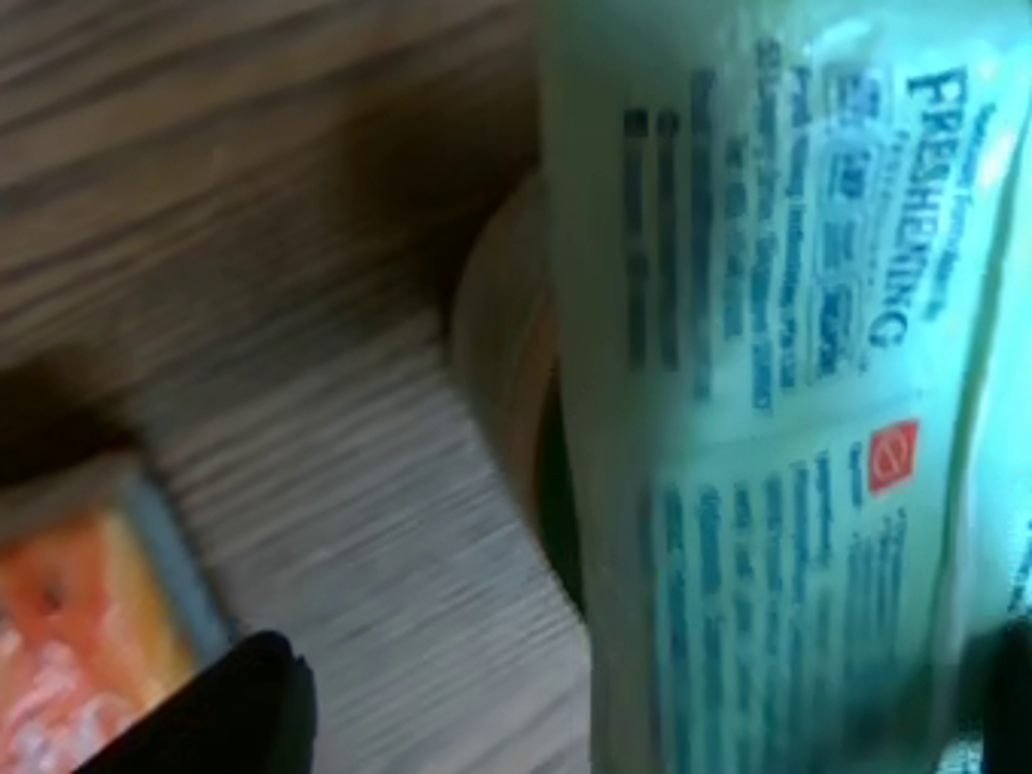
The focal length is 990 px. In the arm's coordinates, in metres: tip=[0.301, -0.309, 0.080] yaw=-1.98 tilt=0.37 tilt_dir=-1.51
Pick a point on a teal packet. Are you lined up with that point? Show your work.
Teal packet: pixel (1000, 117)
Where the gripper would land: (613, 688)
Error right in the image ≈ 0.019 m
Error up in the image ≈ 0.055 m
Image right, in the arm's axes = (cos(yaw), sin(yaw)) = (cos(-1.98), sin(-1.98)) = (-0.398, -0.917)
Image up, in the arm's axes = (-sin(yaw), cos(yaw)) = (0.917, -0.398)
Move = error right × image right + error up × image up = 0.019 × (-0.398, -0.917) + 0.055 × (0.917, -0.398) = (0.043, -0.039) m
Target = tip + move = (0.301, -0.309) + (0.043, -0.039) = (0.344, -0.348) m
Length of the move = √(0.043² + (-0.039)²) = 0.058 m
Lined up (within 0.02 m)? 0.058 ≥ 0.02, so no
